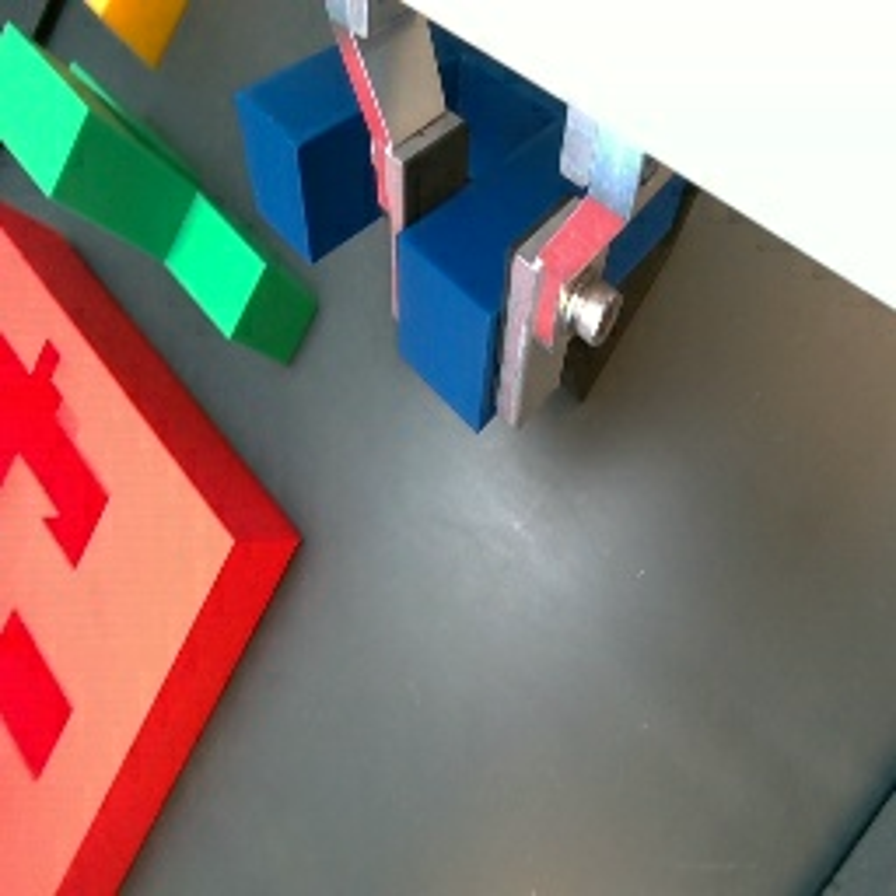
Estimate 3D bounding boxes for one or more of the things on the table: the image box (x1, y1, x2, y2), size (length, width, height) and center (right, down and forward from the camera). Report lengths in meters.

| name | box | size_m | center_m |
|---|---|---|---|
| green block | [168, 196, 315, 360] | [0.052, 0.032, 0.045] | [-0.097, -0.059, 0.266] |

